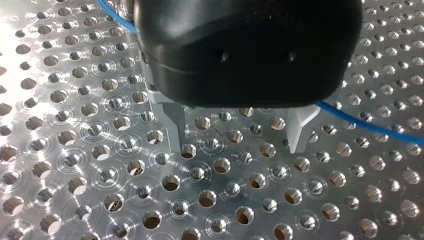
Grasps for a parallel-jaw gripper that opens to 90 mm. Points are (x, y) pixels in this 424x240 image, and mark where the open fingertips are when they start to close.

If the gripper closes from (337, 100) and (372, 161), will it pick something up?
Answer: Yes

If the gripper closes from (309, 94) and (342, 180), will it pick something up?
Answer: Yes

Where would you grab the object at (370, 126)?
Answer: [[347, 110], [365, 149]]

